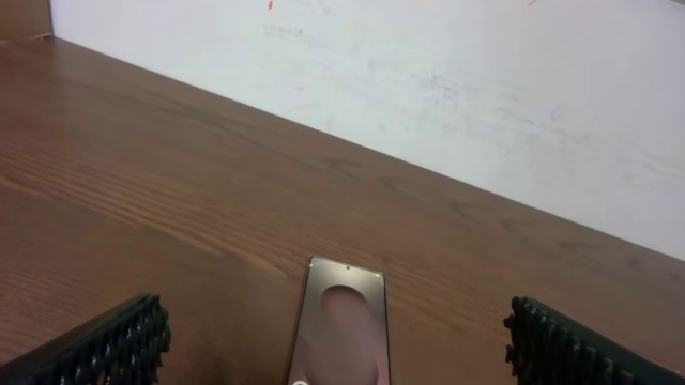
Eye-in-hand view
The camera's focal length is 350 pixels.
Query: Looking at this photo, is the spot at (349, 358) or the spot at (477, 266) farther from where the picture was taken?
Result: the spot at (477, 266)
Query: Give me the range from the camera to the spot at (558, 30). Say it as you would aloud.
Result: five hundred four millimetres
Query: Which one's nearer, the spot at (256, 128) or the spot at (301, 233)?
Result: the spot at (301, 233)
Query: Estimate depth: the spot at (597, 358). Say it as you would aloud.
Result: sixty-four millimetres
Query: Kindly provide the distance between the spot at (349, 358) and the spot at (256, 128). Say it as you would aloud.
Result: three hundred seventy-seven millimetres
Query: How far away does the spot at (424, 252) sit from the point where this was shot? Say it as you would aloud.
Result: four hundred thirteen millimetres
